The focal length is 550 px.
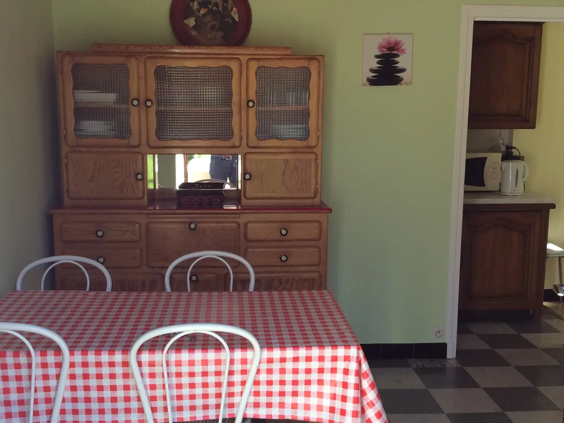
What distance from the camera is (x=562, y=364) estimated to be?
10.7 ft

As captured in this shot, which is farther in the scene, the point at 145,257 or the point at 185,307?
the point at 145,257

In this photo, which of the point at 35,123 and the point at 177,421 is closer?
the point at 177,421

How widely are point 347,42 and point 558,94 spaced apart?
204 centimetres

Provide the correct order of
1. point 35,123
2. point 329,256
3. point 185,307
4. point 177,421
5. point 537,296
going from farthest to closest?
1. point 537,296
2. point 329,256
3. point 35,123
4. point 185,307
5. point 177,421

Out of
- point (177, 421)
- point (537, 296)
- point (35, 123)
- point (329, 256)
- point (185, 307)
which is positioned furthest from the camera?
point (537, 296)

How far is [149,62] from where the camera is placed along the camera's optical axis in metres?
2.72

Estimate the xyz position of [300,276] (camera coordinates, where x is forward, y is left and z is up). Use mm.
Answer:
(2890, -96, -345)

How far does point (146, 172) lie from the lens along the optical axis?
2.82 meters

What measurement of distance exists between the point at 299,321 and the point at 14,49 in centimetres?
174

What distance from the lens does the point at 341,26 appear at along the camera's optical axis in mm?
3081

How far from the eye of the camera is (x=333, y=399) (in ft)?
5.29

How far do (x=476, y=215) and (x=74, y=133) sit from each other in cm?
263

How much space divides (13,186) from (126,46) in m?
0.90

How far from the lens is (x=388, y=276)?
3302 millimetres

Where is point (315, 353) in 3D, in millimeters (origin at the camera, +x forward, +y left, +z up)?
(1589, -97, -414)

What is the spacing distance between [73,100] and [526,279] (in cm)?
319

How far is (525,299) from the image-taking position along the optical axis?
3.92 metres

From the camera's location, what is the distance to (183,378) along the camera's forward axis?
61.5 inches

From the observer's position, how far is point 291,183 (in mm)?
2899

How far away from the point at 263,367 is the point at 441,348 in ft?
6.88

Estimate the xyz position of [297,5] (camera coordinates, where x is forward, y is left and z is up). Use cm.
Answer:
(307, -9, 116)

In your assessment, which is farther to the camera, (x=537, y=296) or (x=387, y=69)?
(x=537, y=296)
